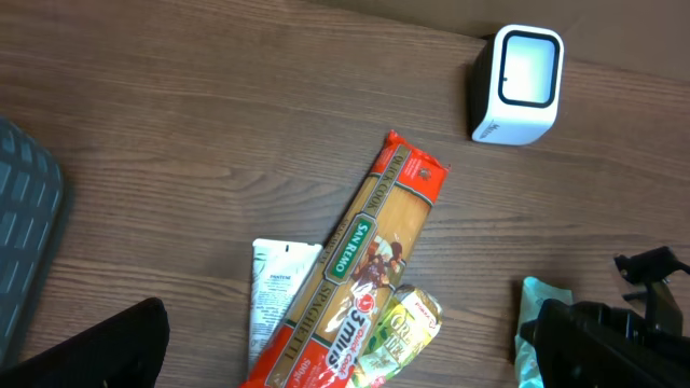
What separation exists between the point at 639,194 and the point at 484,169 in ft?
0.757

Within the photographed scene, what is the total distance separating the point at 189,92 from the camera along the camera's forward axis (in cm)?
42.1

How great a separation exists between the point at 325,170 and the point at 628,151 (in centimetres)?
43.6

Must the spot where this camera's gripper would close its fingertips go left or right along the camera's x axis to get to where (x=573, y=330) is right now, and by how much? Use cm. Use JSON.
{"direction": "right", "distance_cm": 5.1}

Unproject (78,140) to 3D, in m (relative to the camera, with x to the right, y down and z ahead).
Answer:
(-0.300, -0.061, 0.387)

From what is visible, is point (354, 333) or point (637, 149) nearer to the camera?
point (354, 333)

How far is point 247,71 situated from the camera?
0.440m

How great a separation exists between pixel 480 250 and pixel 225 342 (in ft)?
1.001

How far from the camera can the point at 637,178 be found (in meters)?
0.486

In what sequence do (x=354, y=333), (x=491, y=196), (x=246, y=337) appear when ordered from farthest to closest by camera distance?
(x=491, y=196) > (x=246, y=337) > (x=354, y=333)

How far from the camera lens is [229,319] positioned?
0.363 meters

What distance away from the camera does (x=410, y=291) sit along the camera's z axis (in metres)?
0.359

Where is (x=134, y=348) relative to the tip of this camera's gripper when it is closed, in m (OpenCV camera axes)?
(-0.048, 0.002, -0.015)

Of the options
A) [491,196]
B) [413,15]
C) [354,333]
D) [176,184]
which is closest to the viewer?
[354,333]

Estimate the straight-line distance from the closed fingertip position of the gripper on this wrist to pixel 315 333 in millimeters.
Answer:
225

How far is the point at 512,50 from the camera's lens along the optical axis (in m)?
0.405

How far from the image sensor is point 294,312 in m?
0.318

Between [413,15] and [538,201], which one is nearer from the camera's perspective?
[538,201]

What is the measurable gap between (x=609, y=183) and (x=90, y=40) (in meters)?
0.697

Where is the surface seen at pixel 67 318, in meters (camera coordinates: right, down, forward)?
(-0.276, 0.122, 0.341)

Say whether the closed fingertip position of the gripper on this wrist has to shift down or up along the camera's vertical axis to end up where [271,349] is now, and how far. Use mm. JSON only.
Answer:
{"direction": "down", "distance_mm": 100}

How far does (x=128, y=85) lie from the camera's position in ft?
1.352

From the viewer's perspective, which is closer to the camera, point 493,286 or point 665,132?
point 493,286

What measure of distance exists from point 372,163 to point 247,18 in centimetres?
25.4

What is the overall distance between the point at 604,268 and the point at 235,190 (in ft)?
1.535

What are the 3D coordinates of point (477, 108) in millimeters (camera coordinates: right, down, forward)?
(164, -110, 441)

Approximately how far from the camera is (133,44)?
427 millimetres
